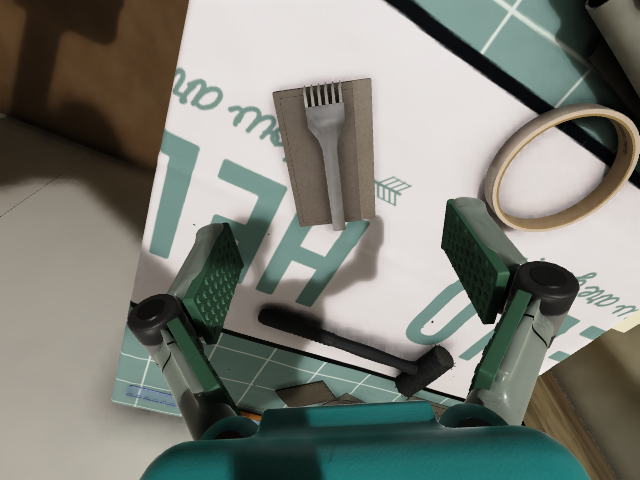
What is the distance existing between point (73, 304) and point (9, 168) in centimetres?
35.0

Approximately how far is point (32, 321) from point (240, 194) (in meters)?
0.44

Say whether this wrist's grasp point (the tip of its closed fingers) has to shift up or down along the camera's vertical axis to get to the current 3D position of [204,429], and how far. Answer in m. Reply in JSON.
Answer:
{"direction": "down", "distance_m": 0.045}

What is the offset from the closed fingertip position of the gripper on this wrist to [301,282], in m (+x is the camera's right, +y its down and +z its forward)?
(-0.023, 0.037, 0.136)

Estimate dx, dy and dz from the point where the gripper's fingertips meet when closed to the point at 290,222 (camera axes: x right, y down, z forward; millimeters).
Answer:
(-29, -12, 98)

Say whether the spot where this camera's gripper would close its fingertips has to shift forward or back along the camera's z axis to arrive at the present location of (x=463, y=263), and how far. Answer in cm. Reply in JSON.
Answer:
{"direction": "back", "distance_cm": 2.0}

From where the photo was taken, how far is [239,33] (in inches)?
6.42

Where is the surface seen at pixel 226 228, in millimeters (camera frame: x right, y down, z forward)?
(-39, -5, 132)

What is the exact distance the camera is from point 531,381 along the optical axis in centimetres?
7.6

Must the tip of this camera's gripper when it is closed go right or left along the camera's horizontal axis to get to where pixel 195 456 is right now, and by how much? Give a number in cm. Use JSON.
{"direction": "left", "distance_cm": 2.8}

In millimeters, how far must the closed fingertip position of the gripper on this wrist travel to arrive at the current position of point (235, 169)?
105

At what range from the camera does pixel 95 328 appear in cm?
47.8

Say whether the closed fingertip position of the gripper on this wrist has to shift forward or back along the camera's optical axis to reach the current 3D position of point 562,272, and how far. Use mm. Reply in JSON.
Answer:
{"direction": "back", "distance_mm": 48}

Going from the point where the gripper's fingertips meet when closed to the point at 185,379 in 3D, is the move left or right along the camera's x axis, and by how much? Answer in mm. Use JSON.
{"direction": "left", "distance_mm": 41}

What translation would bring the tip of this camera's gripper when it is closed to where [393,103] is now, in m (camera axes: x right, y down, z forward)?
(0.035, -0.078, 0.047)

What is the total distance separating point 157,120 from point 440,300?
2.385 feet

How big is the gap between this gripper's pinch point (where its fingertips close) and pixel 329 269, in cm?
12.9

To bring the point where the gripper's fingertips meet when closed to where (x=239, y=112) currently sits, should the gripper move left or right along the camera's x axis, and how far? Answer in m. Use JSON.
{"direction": "left", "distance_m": 0.055}

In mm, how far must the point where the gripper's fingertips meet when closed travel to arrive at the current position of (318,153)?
82

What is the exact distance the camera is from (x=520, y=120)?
0.622 ft
